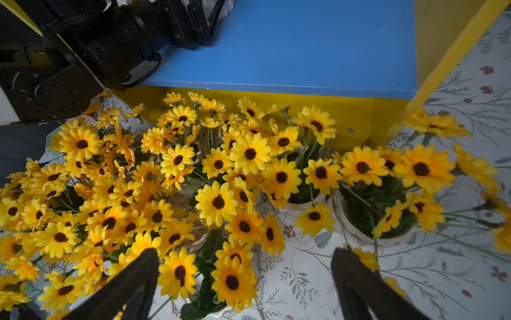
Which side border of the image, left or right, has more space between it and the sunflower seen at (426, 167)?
Left
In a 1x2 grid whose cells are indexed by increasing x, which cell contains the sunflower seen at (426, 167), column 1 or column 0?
Column 1
